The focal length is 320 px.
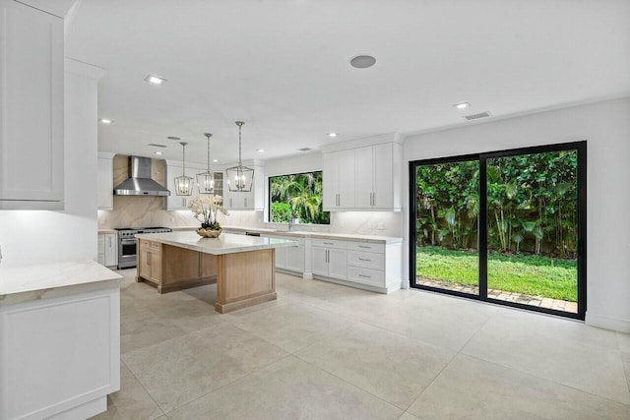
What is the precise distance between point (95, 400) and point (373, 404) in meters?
1.81

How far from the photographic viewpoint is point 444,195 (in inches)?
201

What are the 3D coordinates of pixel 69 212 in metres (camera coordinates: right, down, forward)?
(-2.03, 0.02, 2.62)

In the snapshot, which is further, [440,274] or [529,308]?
[440,274]

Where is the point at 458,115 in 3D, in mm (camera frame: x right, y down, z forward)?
(1843, -1216, 4066)

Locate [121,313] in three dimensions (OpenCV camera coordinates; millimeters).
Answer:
(-2408, 1286, 3934)

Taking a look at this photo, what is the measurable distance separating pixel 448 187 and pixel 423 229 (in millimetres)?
791

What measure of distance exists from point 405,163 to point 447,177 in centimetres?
70

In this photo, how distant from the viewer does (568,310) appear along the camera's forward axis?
3918mm

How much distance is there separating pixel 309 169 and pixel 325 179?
3.28ft

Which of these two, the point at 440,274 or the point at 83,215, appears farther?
the point at 440,274

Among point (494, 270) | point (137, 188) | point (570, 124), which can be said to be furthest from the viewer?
point (137, 188)

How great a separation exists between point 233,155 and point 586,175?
6.25 m

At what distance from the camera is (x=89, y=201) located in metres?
2.70

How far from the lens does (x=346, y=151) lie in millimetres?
5684

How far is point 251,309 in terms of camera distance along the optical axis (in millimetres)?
4145

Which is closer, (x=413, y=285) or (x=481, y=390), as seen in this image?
(x=481, y=390)

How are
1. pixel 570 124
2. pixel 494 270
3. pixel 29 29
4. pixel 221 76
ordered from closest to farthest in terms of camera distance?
1. pixel 29 29
2. pixel 221 76
3. pixel 570 124
4. pixel 494 270

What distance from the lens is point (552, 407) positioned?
2.12 metres

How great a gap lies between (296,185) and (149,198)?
3.68 m

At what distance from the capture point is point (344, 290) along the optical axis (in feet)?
16.9

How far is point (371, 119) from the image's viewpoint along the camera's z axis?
14.1 ft

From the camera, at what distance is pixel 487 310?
13.6 ft
